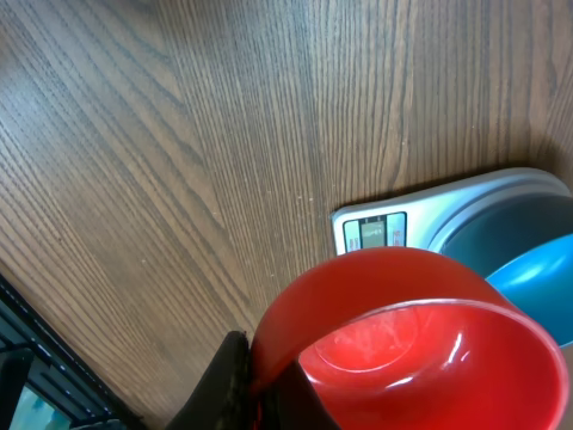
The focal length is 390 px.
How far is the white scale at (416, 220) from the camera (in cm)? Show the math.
True size ≈ 20.6 cm
Edges: (335, 243), (568, 187)
Size in pixels = √((568 - 335)² + (243 - 187)²) = 240 px
Depth = focal length × true size / size in pixels = 390 × 20.6 / 240 = 33.5 cm
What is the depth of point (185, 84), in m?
0.260
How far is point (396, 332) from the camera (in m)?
0.098
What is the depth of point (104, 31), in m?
0.233
